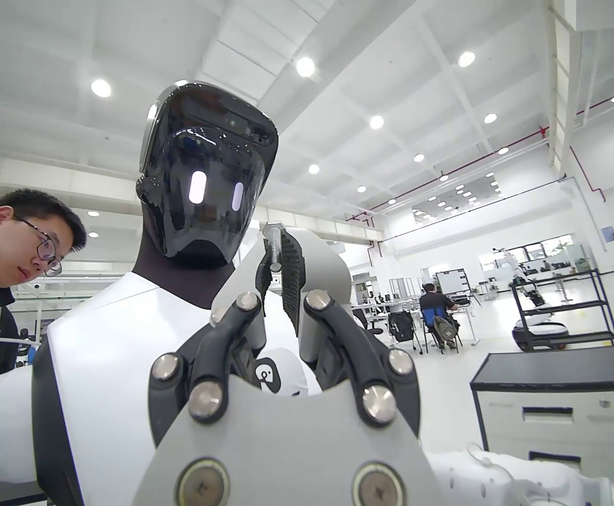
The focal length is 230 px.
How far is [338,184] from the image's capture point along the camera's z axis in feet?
18.10

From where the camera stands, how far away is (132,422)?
0.16 metres

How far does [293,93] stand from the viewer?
3.59 m

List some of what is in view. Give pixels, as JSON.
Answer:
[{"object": "threaded metal bolt", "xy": [273, 246]}]

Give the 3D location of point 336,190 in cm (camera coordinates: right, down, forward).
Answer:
(105.6, -139.4, 573.5)

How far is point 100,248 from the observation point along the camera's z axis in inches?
190.99

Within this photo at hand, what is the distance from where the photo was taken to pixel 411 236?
21.386 feet

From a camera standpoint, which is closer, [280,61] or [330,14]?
[330,14]

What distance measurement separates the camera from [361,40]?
2.78 metres

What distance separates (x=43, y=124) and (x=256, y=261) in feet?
16.82

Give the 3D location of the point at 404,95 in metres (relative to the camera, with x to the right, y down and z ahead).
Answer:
(1.822, -2.466, 3.582)

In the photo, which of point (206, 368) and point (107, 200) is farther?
point (107, 200)

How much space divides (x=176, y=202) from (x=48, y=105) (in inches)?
188.76

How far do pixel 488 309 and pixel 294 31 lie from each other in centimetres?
580.7

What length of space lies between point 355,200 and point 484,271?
3.64 meters

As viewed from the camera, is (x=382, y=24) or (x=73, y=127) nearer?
(x=382, y=24)

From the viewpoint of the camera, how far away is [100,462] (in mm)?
141

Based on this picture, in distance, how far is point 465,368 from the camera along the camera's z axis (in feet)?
9.89
